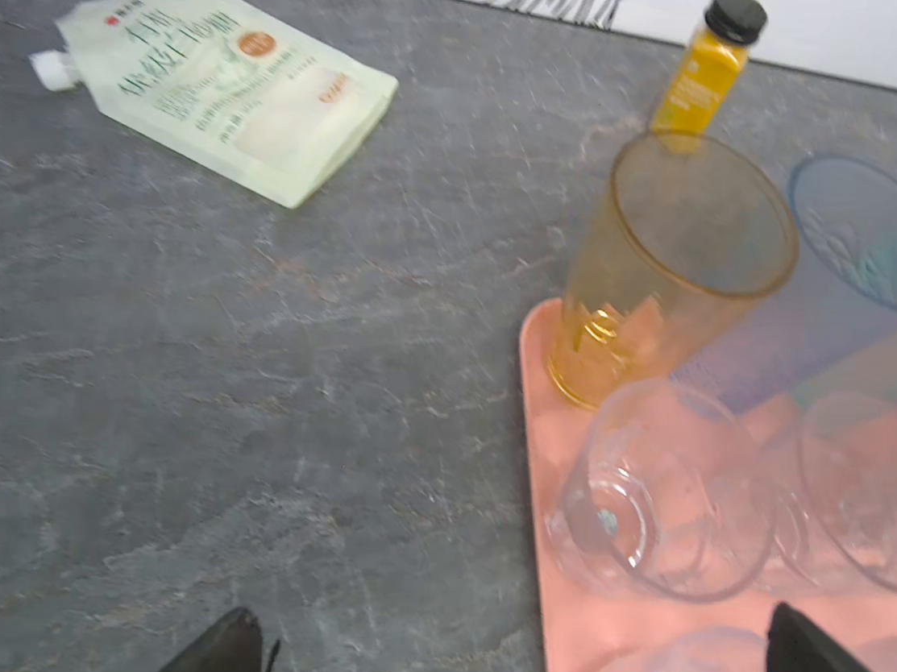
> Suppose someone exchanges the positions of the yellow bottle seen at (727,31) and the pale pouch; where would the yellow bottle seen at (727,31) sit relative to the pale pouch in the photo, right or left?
left
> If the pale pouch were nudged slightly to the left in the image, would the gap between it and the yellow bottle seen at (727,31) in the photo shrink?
no
